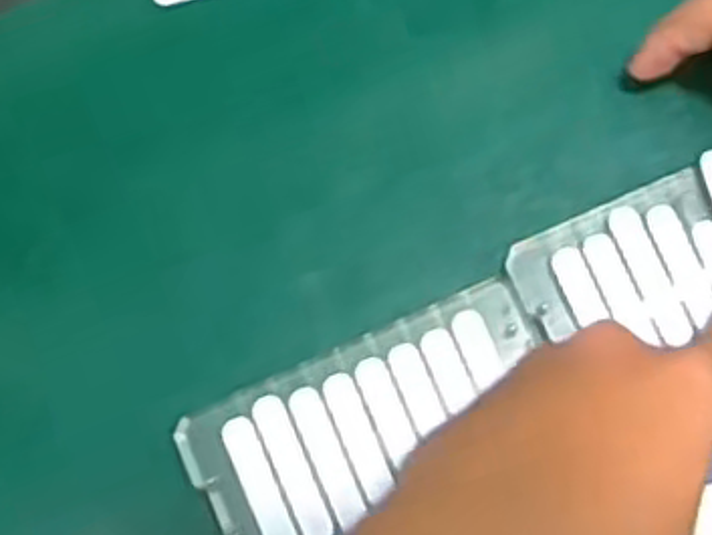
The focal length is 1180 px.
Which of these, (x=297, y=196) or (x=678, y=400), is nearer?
(x=678, y=400)

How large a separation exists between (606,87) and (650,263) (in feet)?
0.23

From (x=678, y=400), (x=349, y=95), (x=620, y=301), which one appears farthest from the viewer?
(x=349, y=95)

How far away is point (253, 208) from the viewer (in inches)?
17.07

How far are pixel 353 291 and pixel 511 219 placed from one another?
6.1 centimetres

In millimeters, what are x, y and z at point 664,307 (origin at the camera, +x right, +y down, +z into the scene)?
(104, 14, 391)

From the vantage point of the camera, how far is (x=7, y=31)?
46.3 cm

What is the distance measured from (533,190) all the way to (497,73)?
1.78 inches

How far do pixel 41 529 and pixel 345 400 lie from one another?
0.12m

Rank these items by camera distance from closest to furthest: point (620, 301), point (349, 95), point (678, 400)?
1. point (678, 400)
2. point (620, 301)
3. point (349, 95)

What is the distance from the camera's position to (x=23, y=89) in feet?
1.49

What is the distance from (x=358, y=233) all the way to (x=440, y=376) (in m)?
0.06

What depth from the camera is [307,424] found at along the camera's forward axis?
40.1cm

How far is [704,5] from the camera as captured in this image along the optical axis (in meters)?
0.37

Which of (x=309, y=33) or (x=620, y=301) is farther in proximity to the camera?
(x=309, y=33)

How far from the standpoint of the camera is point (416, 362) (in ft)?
1.31

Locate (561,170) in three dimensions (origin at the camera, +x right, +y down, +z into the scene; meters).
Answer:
(0.073, -0.035, 0.418)

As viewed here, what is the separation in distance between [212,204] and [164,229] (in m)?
0.02

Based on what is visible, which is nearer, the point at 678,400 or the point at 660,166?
the point at 678,400

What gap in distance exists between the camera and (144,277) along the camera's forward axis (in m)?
0.44

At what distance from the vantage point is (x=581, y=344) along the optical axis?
0.32m

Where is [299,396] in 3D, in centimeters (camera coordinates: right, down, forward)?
(-1.8, 4.3, 40.3)

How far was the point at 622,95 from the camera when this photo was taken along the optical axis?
418 millimetres
